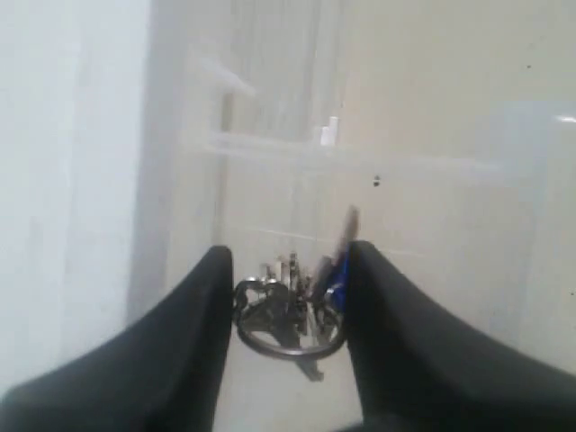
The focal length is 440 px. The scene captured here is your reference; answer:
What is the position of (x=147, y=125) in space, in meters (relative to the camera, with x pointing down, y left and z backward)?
(-0.061, 0.120, -0.384)

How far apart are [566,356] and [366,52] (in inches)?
9.76

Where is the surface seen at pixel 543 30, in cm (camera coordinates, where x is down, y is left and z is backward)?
(-11.2, -17.3, -30.2)

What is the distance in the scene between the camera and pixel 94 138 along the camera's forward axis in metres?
0.396

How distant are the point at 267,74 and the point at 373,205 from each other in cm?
13.4

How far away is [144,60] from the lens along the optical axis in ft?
1.272

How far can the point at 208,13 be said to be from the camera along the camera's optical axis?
14.66 inches

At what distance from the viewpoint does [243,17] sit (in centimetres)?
36.4

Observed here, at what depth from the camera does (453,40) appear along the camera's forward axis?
320 millimetres

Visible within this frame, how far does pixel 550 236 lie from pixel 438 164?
0.085m

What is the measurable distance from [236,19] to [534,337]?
32.1 centimetres

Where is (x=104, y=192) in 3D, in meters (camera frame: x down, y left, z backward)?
(-0.003, 0.158, -0.388)

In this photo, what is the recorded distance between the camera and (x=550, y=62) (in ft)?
0.986

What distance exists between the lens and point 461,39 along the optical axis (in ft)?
1.043

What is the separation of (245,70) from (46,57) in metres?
0.180

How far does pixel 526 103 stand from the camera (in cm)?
30.4

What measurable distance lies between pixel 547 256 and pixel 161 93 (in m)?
0.319

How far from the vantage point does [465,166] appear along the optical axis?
1.025 feet
